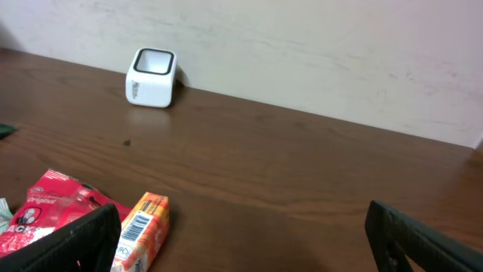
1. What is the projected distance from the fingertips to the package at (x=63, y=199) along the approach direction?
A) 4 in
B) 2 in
A
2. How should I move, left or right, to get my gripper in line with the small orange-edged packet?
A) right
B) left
B
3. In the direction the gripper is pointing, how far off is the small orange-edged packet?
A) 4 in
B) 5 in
A
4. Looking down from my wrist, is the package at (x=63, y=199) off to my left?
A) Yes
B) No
A
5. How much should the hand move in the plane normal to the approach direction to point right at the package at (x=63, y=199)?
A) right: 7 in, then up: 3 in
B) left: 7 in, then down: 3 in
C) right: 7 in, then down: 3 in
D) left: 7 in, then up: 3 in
B
